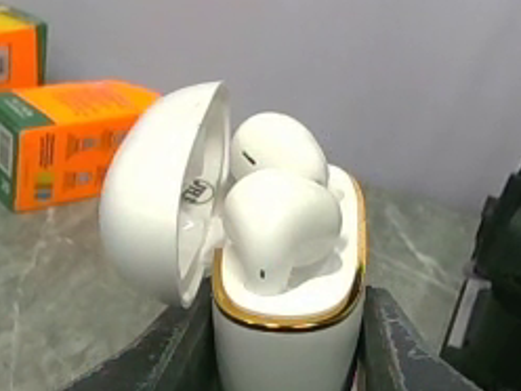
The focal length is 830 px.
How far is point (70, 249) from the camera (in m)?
0.59
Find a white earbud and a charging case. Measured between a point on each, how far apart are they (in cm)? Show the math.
White earbud: pixel (282, 219), depth: about 11.7 cm
Charging case: pixel (282, 345), depth: about 11.3 cm
Offset across the image: about 1.7 cm
Depth offset = 11.7 - 11.3 = 0.4 cm
Straight-line distance = sqrt(offset across the image^2 + depth offset^2) = sqrt(1.7^2 + 0.4^2) = 1.7 cm
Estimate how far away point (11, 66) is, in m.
0.79
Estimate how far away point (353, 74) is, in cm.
80.9
